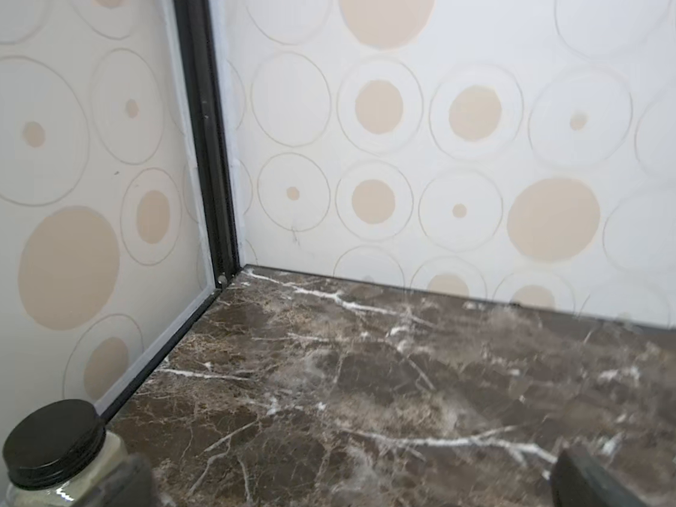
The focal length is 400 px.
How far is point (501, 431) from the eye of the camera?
13.43 inches

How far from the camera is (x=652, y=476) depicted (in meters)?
0.31

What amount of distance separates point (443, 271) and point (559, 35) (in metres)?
0.28

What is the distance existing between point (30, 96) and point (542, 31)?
1.534 ft

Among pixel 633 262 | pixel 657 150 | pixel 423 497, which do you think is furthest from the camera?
pixel 633 262

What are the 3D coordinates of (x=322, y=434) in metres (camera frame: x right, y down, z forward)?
(-0.013, 0.142, 0.340)

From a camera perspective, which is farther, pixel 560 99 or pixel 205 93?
pixel 205 93

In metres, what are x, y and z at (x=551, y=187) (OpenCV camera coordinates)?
(0.256, -0.074, 0.470)

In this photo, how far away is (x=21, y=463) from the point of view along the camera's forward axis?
0.20 metres

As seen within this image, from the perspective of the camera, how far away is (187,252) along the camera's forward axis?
1.783 ft

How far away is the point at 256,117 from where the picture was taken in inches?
20.39

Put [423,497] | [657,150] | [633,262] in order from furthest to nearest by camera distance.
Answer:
[633,262]
[657,150]
[423,497]

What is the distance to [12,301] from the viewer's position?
321 millimetres

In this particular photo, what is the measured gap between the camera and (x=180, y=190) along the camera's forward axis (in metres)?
0.51

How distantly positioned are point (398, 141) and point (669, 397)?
1.225ft

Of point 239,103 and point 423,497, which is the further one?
point 239,103

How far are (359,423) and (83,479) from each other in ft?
0.67

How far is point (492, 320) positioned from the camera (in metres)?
0.47

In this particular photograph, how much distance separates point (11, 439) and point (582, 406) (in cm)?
42.4

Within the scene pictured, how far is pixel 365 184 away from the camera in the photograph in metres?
0.52

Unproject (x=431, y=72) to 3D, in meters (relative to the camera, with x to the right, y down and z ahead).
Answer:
(0.107, -0.191, 0.450)

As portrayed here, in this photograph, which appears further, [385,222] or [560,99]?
[385,222]

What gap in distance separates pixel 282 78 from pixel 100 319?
319 millimetres
